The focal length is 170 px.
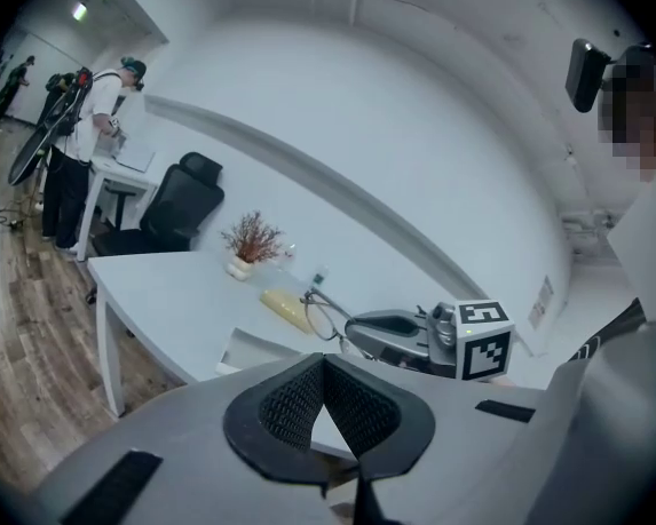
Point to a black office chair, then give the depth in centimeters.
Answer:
(183, 189), 97.0 centimeters

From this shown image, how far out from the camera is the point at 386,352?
0.591 ft

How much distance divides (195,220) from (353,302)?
1.283 meters

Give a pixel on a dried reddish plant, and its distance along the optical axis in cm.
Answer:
(252, 240), 59.4 cm

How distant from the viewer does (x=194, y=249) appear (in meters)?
1.138

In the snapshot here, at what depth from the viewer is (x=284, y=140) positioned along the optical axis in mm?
971

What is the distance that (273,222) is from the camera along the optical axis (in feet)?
3.793

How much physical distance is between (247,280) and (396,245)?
100.6 centimetres

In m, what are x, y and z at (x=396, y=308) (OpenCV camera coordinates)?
(0.525, 0.345, 1.250)

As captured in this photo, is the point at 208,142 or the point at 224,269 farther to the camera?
the point at 208,142

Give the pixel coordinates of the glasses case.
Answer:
(286, 311)

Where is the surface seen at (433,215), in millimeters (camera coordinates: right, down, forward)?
(700, -316, 1048)

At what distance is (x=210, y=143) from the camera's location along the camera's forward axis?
1.074m

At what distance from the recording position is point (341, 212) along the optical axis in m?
1.174

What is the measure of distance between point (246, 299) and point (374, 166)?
103.9 centimetres

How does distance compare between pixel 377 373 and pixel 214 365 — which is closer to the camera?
pixel 377 373

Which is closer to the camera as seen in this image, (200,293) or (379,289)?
(200,293)

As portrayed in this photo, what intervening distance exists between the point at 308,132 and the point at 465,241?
1307mm

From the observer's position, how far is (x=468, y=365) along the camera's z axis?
0.132 metres

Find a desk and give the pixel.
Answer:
[120, 175]

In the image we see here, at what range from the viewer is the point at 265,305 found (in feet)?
1.922
